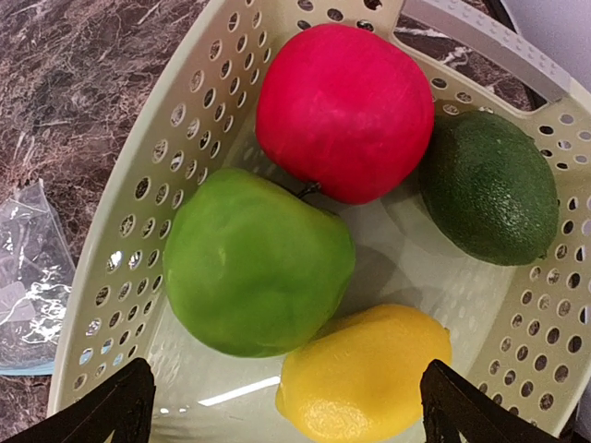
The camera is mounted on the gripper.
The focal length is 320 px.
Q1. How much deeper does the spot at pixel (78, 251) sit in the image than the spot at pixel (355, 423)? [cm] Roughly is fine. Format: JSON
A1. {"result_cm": 7}

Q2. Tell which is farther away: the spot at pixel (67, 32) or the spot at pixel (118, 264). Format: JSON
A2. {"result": "spot at pixel (67, 32)"}

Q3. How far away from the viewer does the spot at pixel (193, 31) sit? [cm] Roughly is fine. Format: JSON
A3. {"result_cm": 9}

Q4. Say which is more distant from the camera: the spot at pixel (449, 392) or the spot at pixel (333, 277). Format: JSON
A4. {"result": "spot at pixel (333, 277)"}

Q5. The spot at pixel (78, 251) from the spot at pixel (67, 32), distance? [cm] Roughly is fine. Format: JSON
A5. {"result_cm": 18}

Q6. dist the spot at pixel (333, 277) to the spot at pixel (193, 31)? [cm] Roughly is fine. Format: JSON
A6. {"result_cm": 10}

